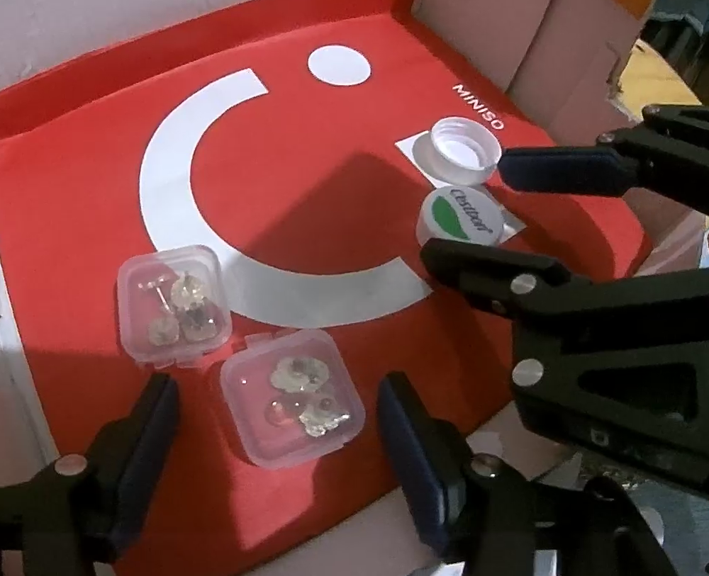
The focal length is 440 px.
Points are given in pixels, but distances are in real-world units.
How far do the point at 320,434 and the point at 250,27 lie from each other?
184 mm

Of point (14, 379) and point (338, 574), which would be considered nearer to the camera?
point (338, 574)

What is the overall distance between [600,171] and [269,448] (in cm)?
13.4

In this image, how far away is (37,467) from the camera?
0.330 ft

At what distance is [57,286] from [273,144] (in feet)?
0.332

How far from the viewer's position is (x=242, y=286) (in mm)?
138

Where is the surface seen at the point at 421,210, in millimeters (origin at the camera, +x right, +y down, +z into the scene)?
(24, -27, 151)

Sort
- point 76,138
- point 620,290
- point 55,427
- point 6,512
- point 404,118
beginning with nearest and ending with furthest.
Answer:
point 6,512, point 620,290, point 55,427, point 76,138, point 404,118

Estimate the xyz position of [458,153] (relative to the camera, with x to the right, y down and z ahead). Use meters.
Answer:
(0.044, -0.055, 0.171)

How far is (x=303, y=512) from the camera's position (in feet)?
0.375

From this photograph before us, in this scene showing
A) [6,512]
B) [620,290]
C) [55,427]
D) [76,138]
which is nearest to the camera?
[6,512]

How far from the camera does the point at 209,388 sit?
0.122 m

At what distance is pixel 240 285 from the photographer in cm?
13.8

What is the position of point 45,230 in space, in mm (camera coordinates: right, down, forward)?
(-115, -21, 131)

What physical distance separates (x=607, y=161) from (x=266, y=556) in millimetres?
161

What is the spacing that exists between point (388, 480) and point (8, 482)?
0.361ft

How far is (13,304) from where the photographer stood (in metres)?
0.120

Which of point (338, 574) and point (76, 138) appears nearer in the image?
point (338, 574)

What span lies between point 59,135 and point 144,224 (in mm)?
66

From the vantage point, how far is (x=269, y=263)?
0.144 meters

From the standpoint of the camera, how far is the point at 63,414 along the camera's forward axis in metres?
0.111

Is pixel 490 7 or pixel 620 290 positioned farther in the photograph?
pixel 490 7

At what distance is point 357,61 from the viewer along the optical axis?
200 mm
